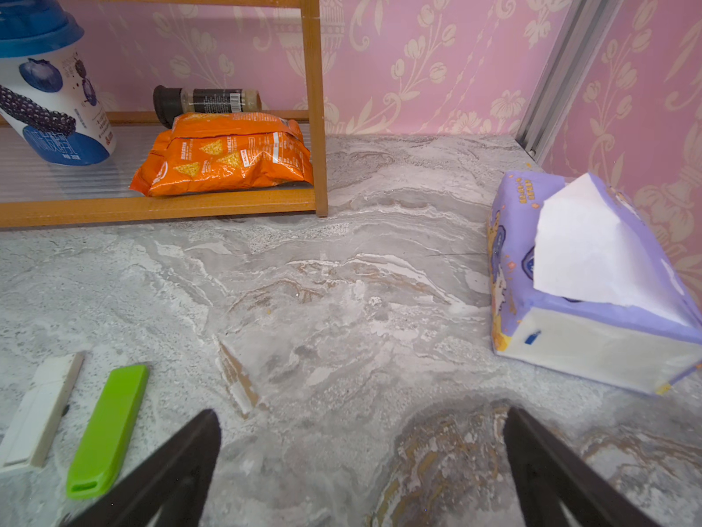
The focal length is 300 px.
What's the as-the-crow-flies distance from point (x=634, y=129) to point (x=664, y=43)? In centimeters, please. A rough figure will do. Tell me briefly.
Roughly 7 centimetres.

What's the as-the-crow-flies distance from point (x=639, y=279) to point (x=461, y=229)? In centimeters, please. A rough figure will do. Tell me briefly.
Roughly 14 centimetres.

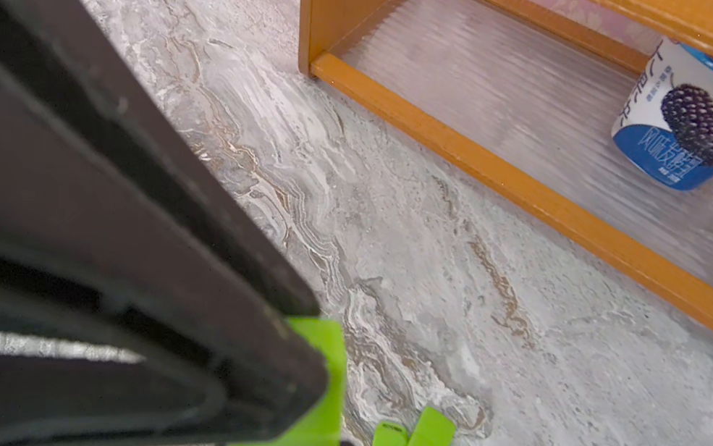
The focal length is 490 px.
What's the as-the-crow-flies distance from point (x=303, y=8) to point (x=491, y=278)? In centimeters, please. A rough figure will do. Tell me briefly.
Roughly 22 centimetres.

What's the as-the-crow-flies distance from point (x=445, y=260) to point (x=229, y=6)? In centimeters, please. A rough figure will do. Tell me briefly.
Roughly 30 centimetres.

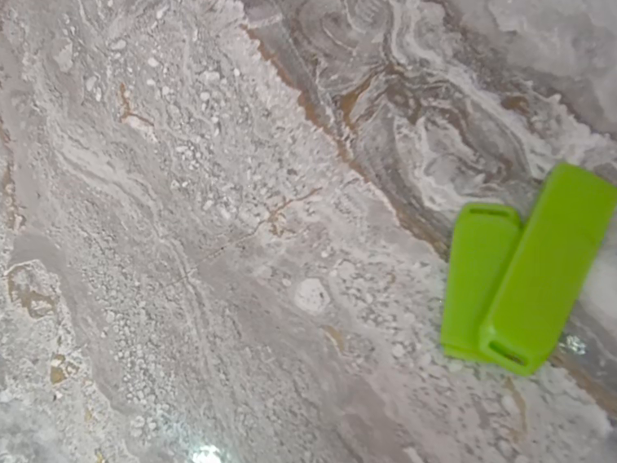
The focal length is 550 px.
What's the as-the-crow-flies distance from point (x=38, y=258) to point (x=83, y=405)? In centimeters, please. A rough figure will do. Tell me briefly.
Roughly 5 centimetres.

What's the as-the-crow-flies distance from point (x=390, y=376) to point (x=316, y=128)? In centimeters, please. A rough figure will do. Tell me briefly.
Roughly 8 centimetres.

